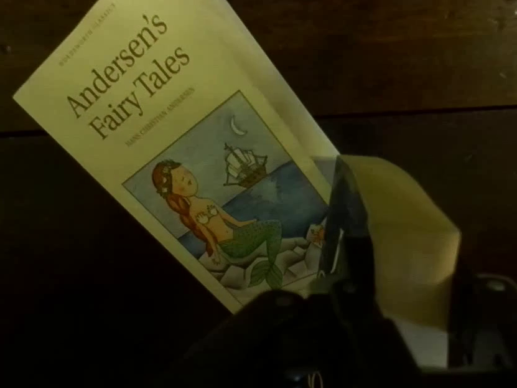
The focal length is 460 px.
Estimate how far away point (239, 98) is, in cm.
25.0
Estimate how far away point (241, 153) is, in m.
0.264
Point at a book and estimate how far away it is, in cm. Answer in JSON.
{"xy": [159, 96], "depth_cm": 25.3}
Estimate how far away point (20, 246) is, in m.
0.339
